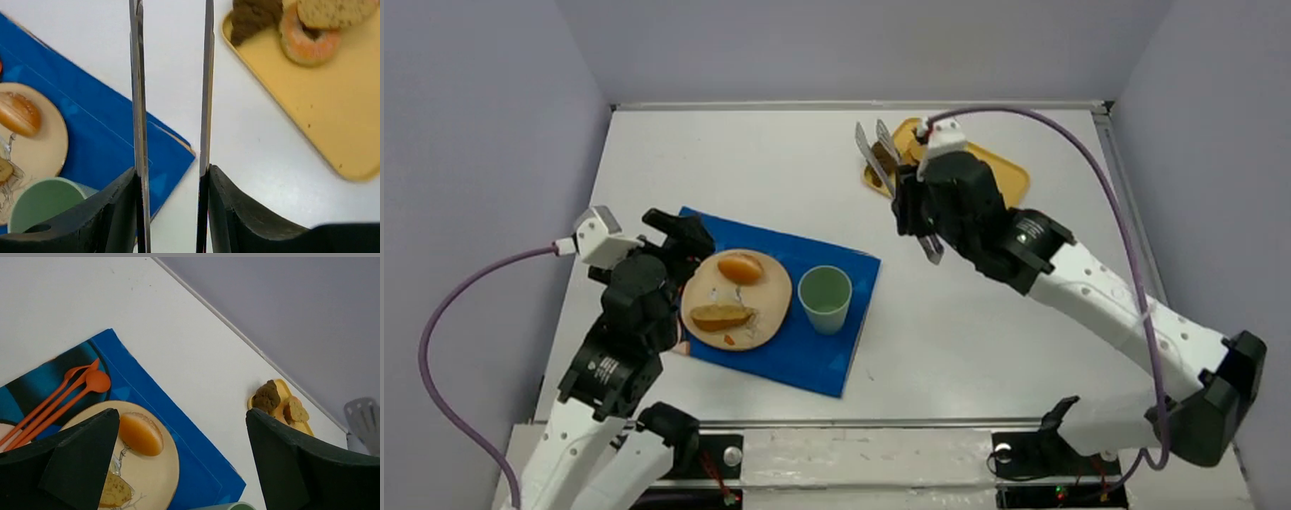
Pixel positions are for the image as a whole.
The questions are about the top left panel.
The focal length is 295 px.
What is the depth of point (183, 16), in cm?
44.9
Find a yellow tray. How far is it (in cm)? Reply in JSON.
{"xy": [361, 111], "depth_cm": 39.1}
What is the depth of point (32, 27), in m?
0.47
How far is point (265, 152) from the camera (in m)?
0.39
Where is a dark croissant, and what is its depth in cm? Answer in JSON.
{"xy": [253, 2], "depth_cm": 39.3}
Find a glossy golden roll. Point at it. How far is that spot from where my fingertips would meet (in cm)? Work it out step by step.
Where the fingertips would meet: pixel (174, 172), depth ≈ 14.9 cm
Glossy golden roll: pixel (13, 113), depth ≈ 38.0 cm
Forward = object depth - fingertip depth = 38.0 - 14.9 = 23.1 cm
Right of the fingertips ≈ -21.7 cm
Down from the fingertips ≈ -4.8 cm
Total distance = √(forward² + right² + down²) = √(23.1² + (-21.7)² + (-4.8)²) = 32.1 cm
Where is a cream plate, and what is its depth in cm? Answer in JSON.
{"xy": [49, 139], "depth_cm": 41.0}
